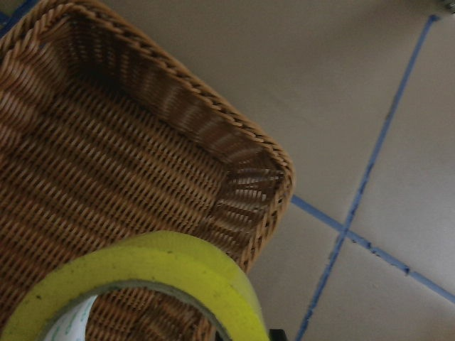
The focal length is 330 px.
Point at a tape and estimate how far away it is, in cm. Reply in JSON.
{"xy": [166, 273], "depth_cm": 14.4}
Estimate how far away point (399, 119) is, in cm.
44.9
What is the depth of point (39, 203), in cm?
28.0
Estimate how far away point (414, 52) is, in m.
0.460
